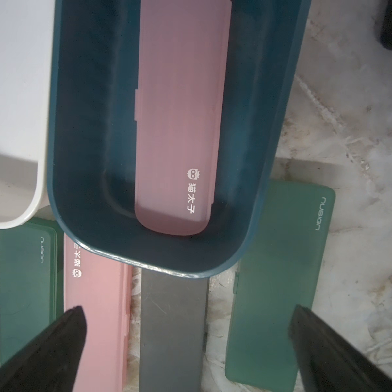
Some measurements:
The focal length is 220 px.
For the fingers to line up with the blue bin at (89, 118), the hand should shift 9.0 centimetres left.
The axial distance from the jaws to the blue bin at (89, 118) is 14.1 centimetres.
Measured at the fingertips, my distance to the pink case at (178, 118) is 14.6 centimetres.
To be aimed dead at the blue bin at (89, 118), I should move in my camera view up.
